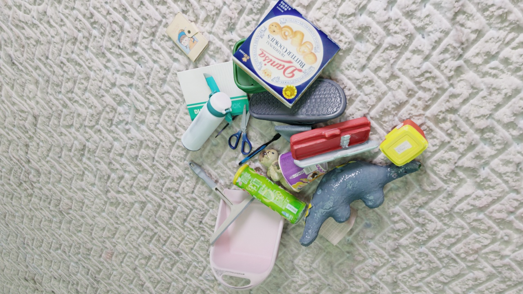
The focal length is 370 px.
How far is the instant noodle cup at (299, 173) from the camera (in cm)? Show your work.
Edge pixels: (279, 166), (327, 166)
True size: about 12.9 cm
Size in the image = 327 - 279 = 48 px
Depth = focal length * true size / size in the image = 370 * 12.9 / 48 = 99.4 cm
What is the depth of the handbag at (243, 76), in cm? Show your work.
Edge pixels: (236, 42), (255, 93)
True size: about 13.6 cm
Size in the image = sqrt((255 - 236)^2 + (93 - 42)^2) = 54 px
Depth = focal length * true size / size in the image = 370 * 13.6 / 54 = 93.2 cm
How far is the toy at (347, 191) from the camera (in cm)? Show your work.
Edge pixels: (304, 227), (420, 162)
True size: about 33.7 cm
Size in the image = sqrt((420 - 304)^2 + (227 - 162)^2) = 133 px
Depth = focal length * true size / size in the image = 370 * 33.7 / 133 = 93.8 cm
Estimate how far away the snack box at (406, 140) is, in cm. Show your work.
Edge pixels: (387, 158), (421, 129)
True size: about 10.3 cm
Size in the image = sqrt((421 - 387)^2 + (158 - 129)^2) = 45 px
Depth = focal length * true size / size in the image = 370 * 10.3 / 45 = 84.7 cm
